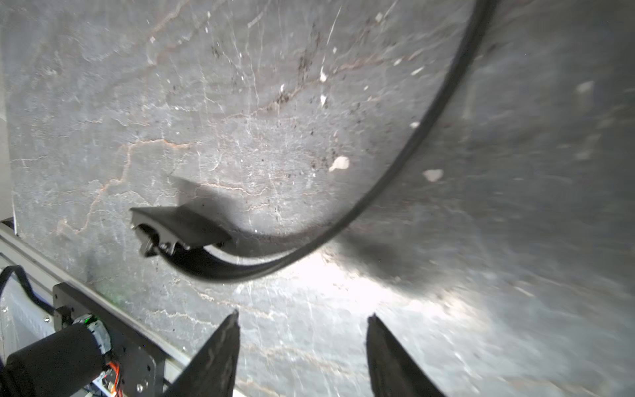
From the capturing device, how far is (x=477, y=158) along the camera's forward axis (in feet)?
0.366

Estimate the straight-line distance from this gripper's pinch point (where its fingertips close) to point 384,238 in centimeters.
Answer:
6.5

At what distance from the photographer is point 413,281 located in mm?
129

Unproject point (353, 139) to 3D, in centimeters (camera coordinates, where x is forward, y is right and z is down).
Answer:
(13.3, 2.7, -3.3)

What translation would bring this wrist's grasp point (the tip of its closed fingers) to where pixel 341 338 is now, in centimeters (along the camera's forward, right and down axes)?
(5.5, 2.2, 3.7)

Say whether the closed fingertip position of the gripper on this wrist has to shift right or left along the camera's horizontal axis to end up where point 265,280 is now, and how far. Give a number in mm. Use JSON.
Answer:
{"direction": "left", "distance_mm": 33}

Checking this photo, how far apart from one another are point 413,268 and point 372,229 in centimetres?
3.1

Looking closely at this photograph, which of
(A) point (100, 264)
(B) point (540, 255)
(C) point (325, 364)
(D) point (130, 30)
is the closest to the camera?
(B) point (540, 255)

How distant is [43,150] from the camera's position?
0.275m

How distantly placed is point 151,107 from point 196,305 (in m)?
0.168

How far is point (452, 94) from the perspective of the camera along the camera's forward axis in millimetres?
112

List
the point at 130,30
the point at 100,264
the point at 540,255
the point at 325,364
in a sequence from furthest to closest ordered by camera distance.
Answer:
the point at 100,264
the point at 130,30
the point at 325,364
the point at 540,255

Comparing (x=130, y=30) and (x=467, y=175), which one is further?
(x=130, y=30)

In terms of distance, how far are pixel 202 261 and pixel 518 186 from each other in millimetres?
204

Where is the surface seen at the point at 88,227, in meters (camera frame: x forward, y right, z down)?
(0.254, -0.251, 0.030)

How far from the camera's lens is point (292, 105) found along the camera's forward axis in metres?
0.145

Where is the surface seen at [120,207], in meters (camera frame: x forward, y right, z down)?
(0.227, -0.191, 0.008)

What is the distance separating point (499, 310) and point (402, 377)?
88mm

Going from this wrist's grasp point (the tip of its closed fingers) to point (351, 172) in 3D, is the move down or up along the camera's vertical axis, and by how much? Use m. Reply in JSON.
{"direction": "up", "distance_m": 0.066}

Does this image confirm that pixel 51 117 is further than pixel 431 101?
Yes

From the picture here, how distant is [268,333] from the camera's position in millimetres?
172

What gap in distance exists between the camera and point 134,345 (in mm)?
226

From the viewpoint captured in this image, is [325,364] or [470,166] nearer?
[470,166]

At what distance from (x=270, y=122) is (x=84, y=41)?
8.92 inches

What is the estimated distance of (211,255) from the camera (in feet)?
0.602

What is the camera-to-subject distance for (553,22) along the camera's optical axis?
0.316 ft

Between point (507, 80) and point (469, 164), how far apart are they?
3.8 cm
